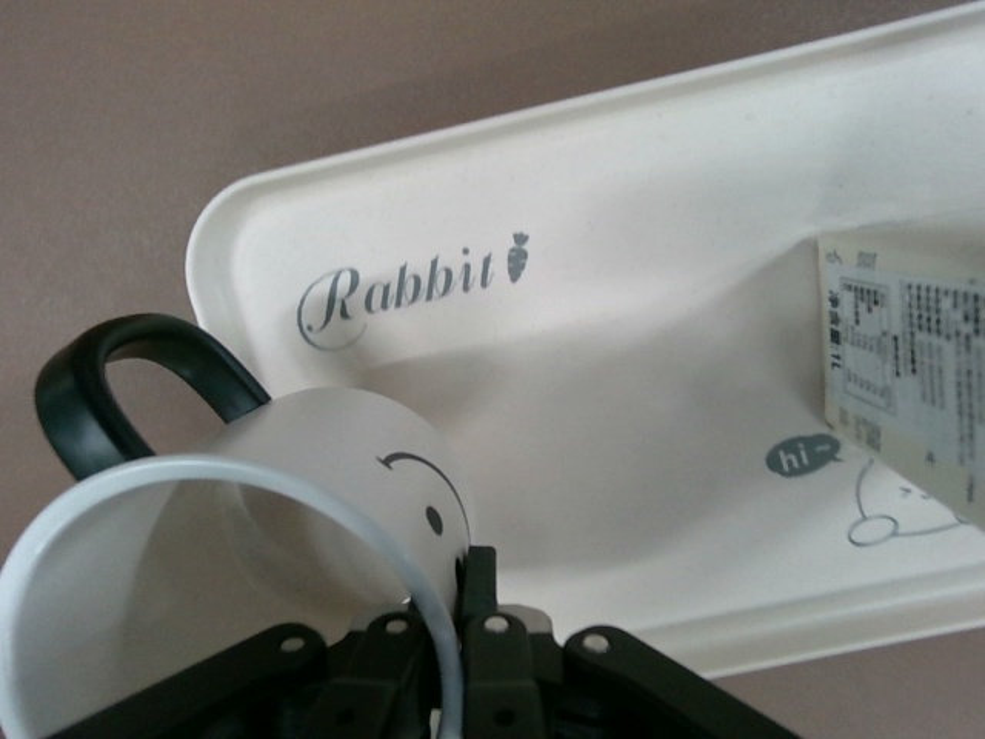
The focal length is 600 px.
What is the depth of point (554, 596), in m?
0.241
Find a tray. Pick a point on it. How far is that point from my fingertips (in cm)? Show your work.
Where the fingertips would meet: pixel (459, 601), depth ≈ 16.4 cm
Tray: pixel (576, 280), depth ≈ 21.1 cm
Ahead = object depth − fingertip depth = 21.1 − 16.4 = 4.7 cm
Right of the fingertips ≈ 3.8 cm
Down from the fingertips ≈ -9.6 cm
Distance = √(ahead² + right² + down²) = √(4.7² + 3.8² + (-9.6)²) = 11.3 cm
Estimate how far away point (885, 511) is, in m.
0.233
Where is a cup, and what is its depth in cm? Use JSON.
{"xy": [111, 608], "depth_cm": 14.1}
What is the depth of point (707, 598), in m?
0.241
